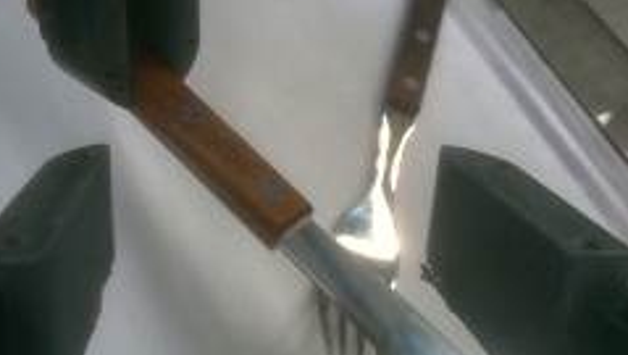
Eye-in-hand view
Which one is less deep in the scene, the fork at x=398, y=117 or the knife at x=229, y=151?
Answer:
knife
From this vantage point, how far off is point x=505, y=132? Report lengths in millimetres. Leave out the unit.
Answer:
237
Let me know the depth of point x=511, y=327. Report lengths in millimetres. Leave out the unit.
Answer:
87
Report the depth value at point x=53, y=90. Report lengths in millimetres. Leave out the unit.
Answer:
187
